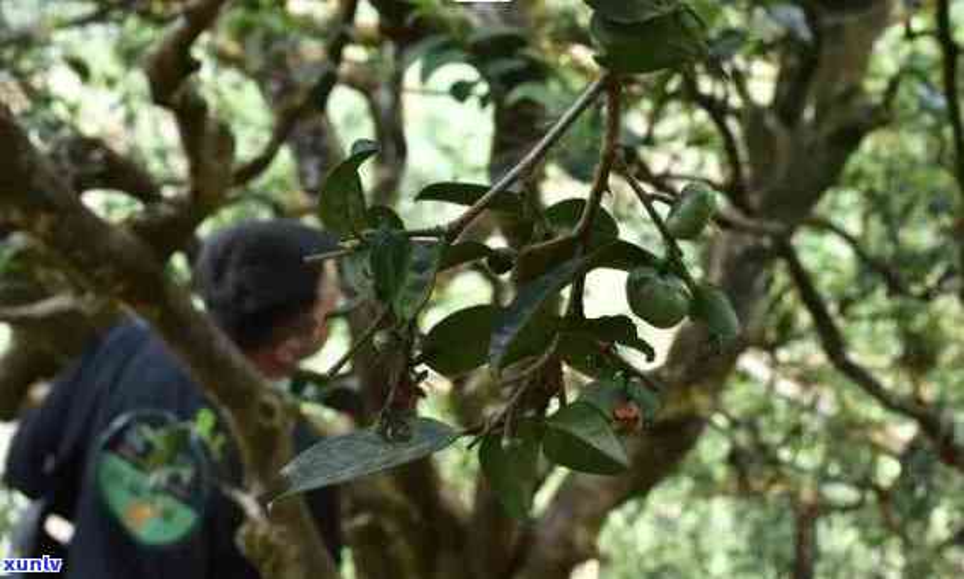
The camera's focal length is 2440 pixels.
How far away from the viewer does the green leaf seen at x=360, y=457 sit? about 4.3 feet
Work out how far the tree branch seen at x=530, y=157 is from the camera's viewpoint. about 4.2 feet
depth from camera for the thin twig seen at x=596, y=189 about 4.3 feet
